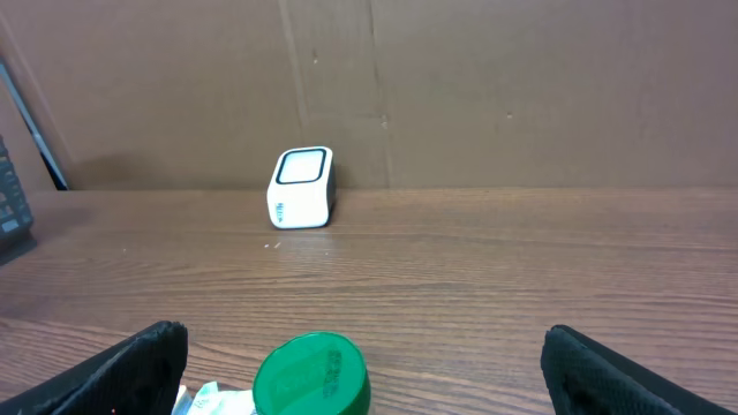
Question: Which of the spot at pixel <303, 218> or the spot at pixel <484, 319> is the shorter distance from the camera?
Answer: spot at pixel <484, 319>

Question: Which of the spot at pixel <32, 332> or the spot at pixel <397, 386> is the shorter distance from the camera?
Answer: spot at pixel <397, 386>

Question: Which of the spot at pixel <106, 287> or the spot at pixel <255, 87> is the shorter distance from the camera?
Answer: spot at pixel <106, 287>

Question: Does the gap between the lens and the spot at pixel <669, 201> exceed 300 mm? Reply YES or NO.
Answer: YES

